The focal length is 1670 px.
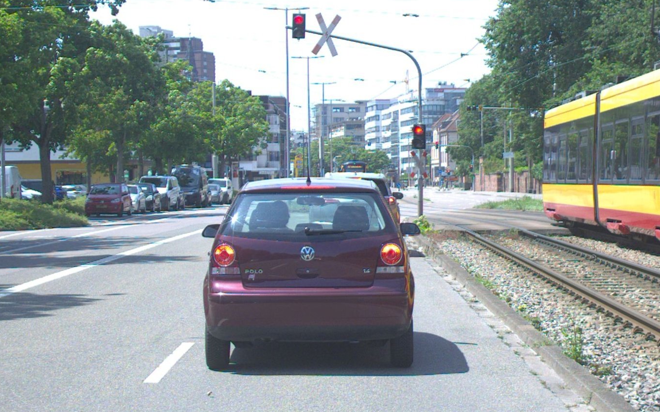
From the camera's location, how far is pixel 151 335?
1555cm

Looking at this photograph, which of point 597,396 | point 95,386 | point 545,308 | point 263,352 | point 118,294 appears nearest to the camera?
point 597,396

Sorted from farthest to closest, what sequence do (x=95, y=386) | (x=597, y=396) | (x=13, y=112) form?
(x=13, y=112), (x=95, y=386), (x=597, y=396)

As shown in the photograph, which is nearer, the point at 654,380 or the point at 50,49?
the point at 654,380

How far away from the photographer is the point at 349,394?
446 inches

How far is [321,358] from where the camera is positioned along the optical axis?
13024 mm

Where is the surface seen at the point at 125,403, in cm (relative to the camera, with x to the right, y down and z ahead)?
(-135, 129, 1103)

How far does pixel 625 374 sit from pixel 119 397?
12.4ft

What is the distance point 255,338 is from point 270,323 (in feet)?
0.50

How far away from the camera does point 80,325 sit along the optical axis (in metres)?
16.7

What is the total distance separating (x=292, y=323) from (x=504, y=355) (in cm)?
241

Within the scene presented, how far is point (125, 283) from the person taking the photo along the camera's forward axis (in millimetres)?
23011

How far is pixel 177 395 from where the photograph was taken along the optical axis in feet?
36.9

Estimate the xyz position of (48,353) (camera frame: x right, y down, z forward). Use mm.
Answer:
(-2350, 1232, 13974)

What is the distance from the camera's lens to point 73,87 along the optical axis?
228 feet

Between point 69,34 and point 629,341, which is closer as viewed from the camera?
point 629,341

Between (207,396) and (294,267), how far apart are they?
1310 millimetres

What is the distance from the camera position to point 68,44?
203 ft

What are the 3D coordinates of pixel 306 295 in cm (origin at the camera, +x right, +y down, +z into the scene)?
(-17, 65, 1208)

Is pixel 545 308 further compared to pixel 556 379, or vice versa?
pixel 545 308

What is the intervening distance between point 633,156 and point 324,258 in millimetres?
23160

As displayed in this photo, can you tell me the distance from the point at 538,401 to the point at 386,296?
168 centimetres

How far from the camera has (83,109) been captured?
70.2m
